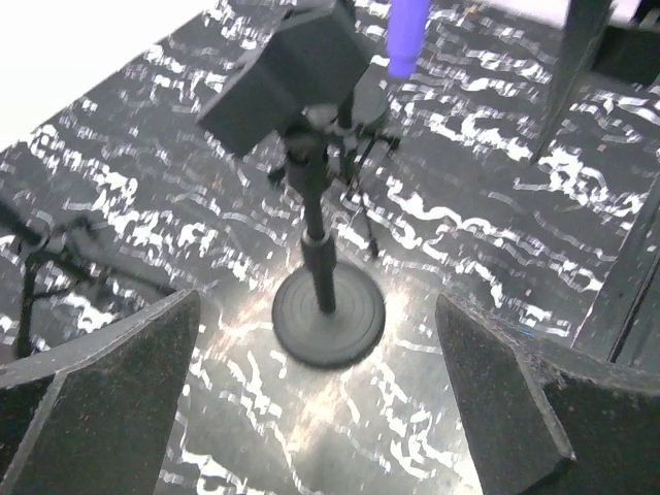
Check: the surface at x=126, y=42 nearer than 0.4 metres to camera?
No.
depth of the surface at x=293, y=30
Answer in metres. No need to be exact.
Approximately 0.14 metres.
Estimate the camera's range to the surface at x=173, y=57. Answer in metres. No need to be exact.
Approximately 0.62 metres.
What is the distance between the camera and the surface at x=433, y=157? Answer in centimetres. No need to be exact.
Approximately 48 centimetres.
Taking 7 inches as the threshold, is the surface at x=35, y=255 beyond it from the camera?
Yes.
